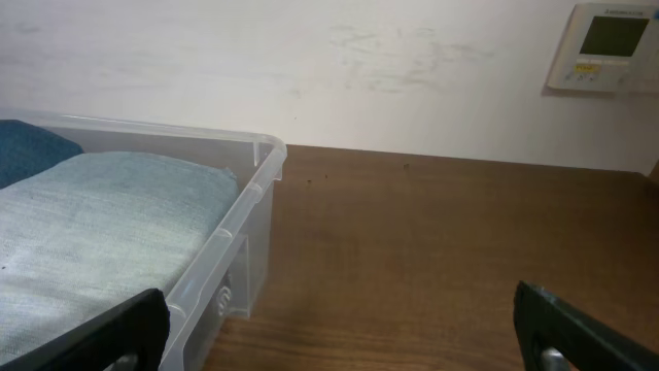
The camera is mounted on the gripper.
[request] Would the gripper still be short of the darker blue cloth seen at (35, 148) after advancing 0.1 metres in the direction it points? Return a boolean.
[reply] True
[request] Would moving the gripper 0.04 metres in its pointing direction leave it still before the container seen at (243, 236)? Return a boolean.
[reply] True
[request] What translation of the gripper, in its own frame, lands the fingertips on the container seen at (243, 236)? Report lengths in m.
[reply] Move the gripper 0.053 metres left, 0.045 metres down and 0.105 metres forward.
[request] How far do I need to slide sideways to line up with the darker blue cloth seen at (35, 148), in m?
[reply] Looks like 0.249 metres left.
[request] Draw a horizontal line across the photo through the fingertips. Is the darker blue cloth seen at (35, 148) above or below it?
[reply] The darker blue cloth seen at (35, 148) appears above the fingertips in the photo.
